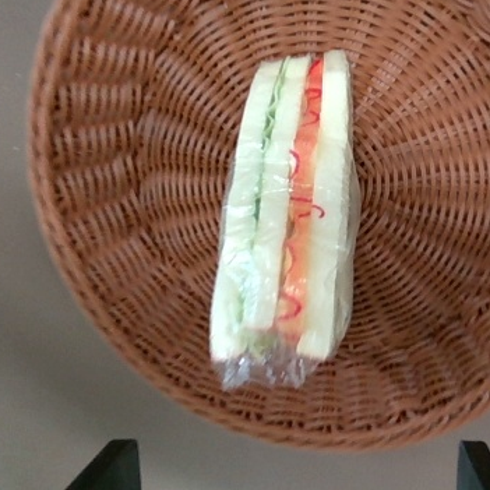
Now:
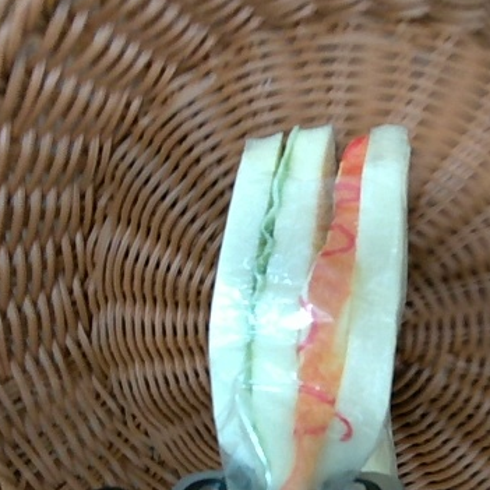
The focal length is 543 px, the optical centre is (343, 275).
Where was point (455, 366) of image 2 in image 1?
[394, 209]
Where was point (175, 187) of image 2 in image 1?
[199, 85]
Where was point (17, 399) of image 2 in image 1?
[93, 237]
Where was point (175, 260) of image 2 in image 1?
[200, 137]
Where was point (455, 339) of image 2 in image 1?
[393, 189]
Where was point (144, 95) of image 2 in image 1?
[177, 18]
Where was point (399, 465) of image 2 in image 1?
[359, 285]
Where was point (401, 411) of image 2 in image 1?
[358, 243]
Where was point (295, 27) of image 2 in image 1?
out of view
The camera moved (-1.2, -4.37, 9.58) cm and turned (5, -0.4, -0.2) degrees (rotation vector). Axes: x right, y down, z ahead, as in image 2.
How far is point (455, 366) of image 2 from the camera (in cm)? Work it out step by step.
In image 1: (394, 209)
Lens distortion: small
Without the rotation = (394, 209) rotated by (-5, 0.4, 0.2) degrees = (398, 257)
Parallax in y = 257 - 366 = -109 px
Pixels from centre = 257 - 275 = -18 px
Depth = (focal length × move down - pixels from centre × move ahead) / parallax = (543 × (-4.37) - (-18) × 9.58) / (-109) = (-2372.91 - (-172.44)) / (-109) = -2200.47 / (-109) = 20.2 cm
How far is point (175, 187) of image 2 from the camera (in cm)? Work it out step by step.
In image 1: (199, 85)
Lens distortion: small
Without the rotation = (199, 85) rotated by (-5, 0.4, 0.2) degrees = (207, 137)
Parallax in y = 137 - 187 = -50 px
Pixels from centre = 137 - 275 = -138 px
Depth = (focal length × move down - pixels from centre × move ahead) / parallax = (543 × (-4.37) - (-138) × 9.58) / (-50) = (-2372.91 - (-1322.04)) / (-50) = -1050.87 / (-50) = 21.0 cm
